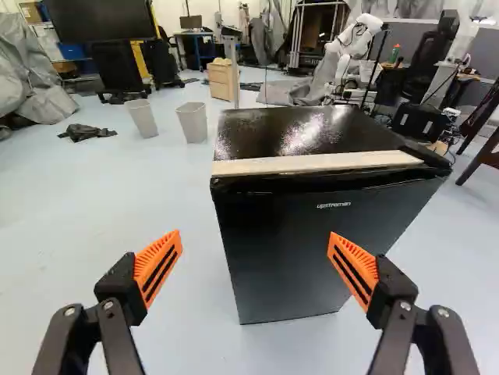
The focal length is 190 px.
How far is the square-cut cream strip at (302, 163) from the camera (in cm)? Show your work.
True span ≈ 42.4 cm
Edge pixels: (212, 169), (415, 157)
Apparent span = √((415 − 212)² + (169 − 157)²) = 203 px
Distance = focal length × true span ÷ apparent span = 190 × 42.4 ÷ 203 = 39.7 cm
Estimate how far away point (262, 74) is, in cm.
510.8
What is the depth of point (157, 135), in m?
2.31
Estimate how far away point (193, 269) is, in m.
1.04
